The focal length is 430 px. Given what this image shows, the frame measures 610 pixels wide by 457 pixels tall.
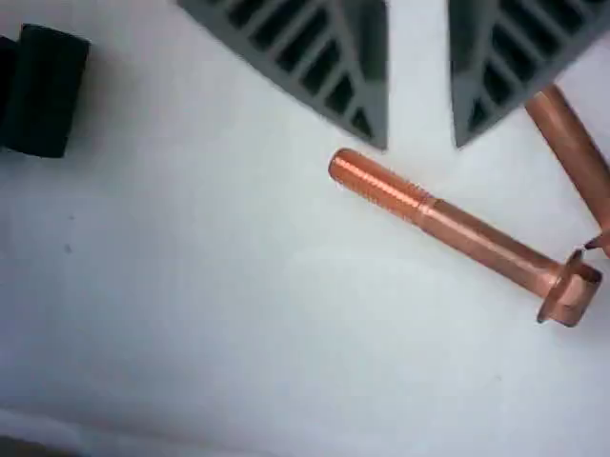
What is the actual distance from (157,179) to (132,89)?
0.048 metres

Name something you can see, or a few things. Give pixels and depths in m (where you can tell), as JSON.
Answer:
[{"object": "black sleeve", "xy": [43, 90]}, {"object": "copper bolt", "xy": [458, 233]}, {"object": "white foam sheet", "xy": [192, 313], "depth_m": 0.217}]

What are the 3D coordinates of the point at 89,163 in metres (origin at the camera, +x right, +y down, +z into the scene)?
(-0.107, -0.033, 0.215)

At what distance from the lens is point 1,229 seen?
8.15 inches

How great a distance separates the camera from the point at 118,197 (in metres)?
0.216

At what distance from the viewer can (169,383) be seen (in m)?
0.213

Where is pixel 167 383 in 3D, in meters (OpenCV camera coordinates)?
(-0.068, 0.076, 0.212)

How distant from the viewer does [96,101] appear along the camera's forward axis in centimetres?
21.8

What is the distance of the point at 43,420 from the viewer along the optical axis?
20.2 cm

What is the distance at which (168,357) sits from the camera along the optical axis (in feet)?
0.701

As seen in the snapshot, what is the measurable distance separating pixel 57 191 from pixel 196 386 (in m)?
0.118

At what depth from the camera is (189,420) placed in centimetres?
21.2

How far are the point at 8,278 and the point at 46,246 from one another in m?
0.023

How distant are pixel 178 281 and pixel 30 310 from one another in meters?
0.069

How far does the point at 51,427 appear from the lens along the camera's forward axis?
7.98 inches
